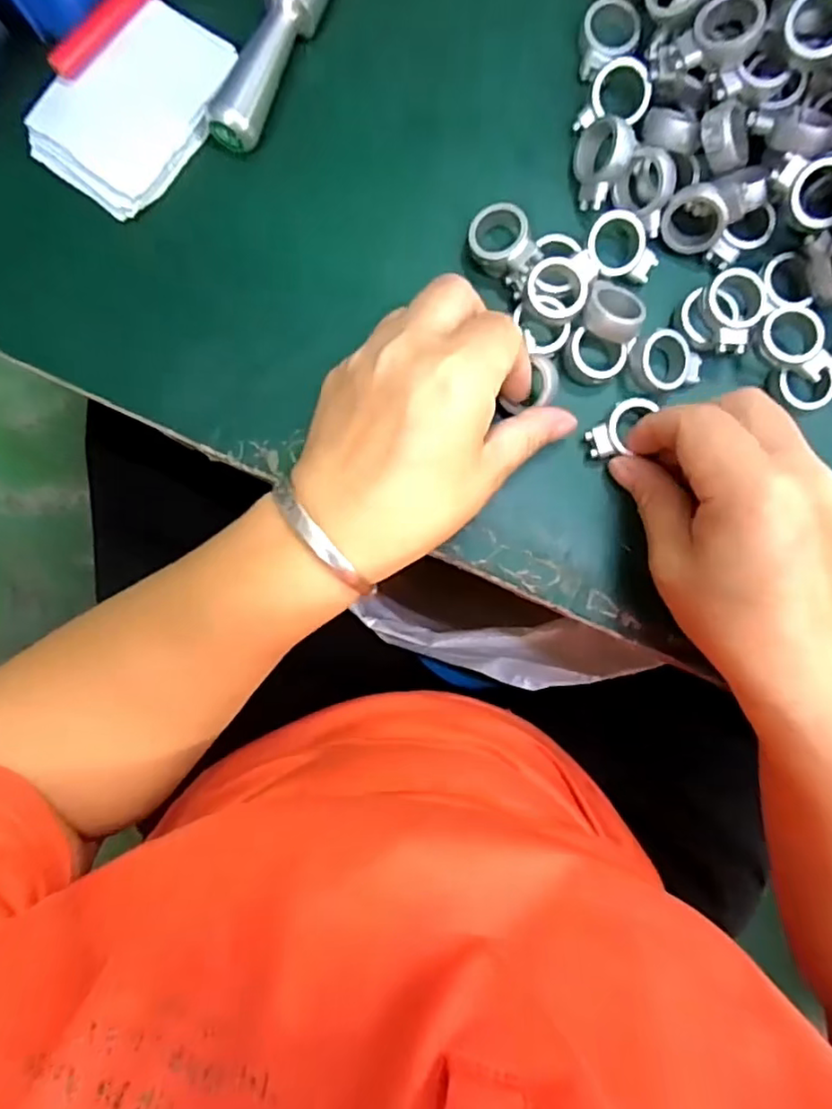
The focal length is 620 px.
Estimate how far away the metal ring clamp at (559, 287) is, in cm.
26.3
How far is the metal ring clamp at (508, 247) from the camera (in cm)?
26.7
